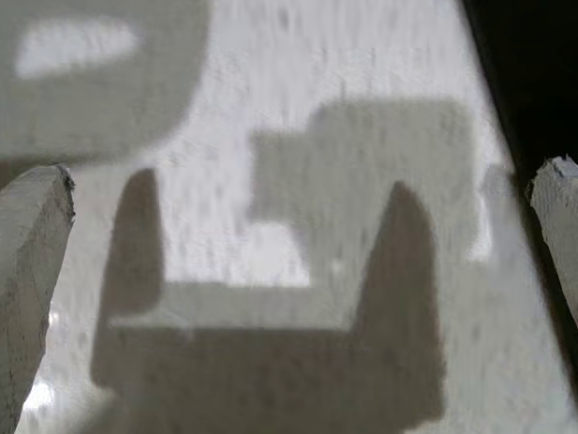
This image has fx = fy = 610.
Query: What's the range from the camera to pixel <365, 101>?
Result: It's about 18.5 centimetres away.
Query: Answer this for the image: pixel <532, 13> closer to the camera than pixel <209, 428>? Yes or no?
Result: No.
Query: Find the real distance, not the image one, between pixel <485, 66> and pixel <365, 101>.
Result: approx 3.8 centimetres
